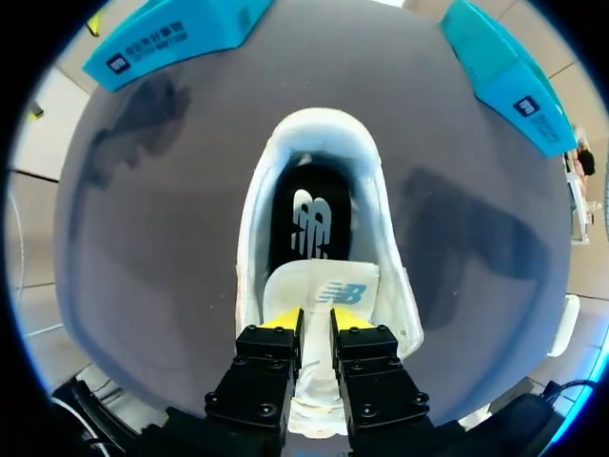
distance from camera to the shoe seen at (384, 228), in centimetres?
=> I'd say 10.4 cm.
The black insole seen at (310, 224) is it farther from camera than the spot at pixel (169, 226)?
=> No
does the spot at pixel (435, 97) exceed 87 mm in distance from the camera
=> Yes
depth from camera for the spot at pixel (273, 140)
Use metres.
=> Looks like 0.084 m.
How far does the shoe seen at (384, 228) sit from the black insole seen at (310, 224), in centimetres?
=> ~5.6 cm
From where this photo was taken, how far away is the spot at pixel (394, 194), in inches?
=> Around 7.7 in.
